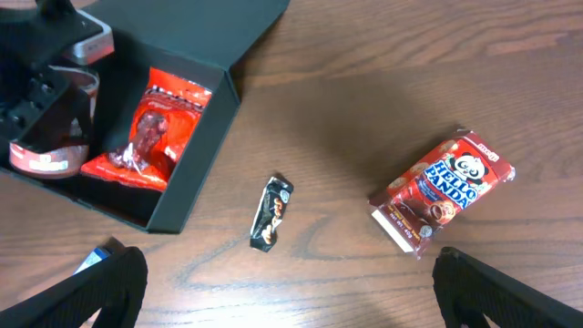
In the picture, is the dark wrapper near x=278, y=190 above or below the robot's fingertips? Above.
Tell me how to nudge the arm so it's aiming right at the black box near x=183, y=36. Left: 4.7 inches, then up: 2.5 inches.
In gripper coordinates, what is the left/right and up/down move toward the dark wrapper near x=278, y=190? Left: 0.5 inches, then down: 3.9 inches.
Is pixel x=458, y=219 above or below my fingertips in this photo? Above.
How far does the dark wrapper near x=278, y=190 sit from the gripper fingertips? Approximately 9.6 inches.
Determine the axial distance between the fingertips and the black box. Approximately 11.1 inches.
